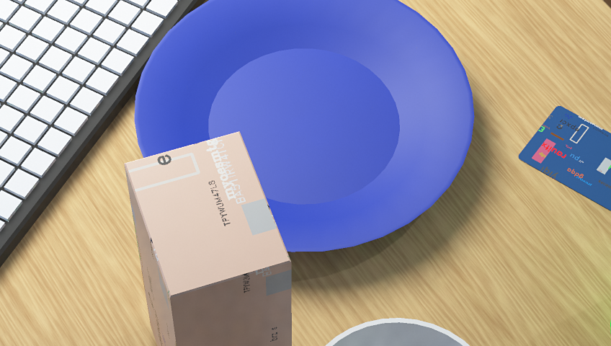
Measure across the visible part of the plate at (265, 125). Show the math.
True size: about 22.1 cm
Edge pixels: (135, 125), (473, 125)
Size in pixels = 473 - 135 = 338 px
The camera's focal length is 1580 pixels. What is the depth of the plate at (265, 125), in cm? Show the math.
Distance = focal length * true size / size in pixels = 1580 * 22.1 / 338 = 103.3 cm
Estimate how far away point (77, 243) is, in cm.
101.0
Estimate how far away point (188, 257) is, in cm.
79.6
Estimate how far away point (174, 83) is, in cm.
106.3
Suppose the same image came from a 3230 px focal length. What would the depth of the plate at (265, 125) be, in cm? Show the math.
Distance = focal length * true size / size in pixels = 3230 * 22.1 / 338 = 211.2 cm
